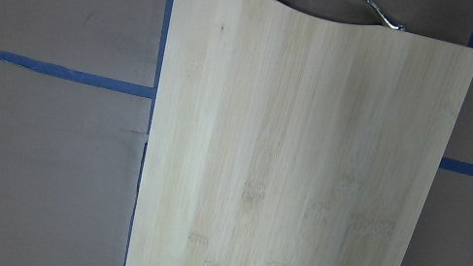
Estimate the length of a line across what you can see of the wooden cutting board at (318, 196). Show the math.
True size ≈ 24.1 cm
Endpoints: (146, 154), (417, 220)
Apparent size = √((417 - 146)² + (220 - 154)²) = 279 px
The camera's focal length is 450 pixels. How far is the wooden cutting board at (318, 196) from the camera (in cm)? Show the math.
Distance = focal length · true size / apparent size = 450 · 24.1 / 279 = 38.9 cm
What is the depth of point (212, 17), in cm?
36.2
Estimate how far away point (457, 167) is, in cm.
37.9
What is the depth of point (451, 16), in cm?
34.9
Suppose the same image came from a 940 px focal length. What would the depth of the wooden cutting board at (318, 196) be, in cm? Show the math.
Distance = focal length · true size / apparent size = 940 · 24.1 / 279 = 81.2 cm
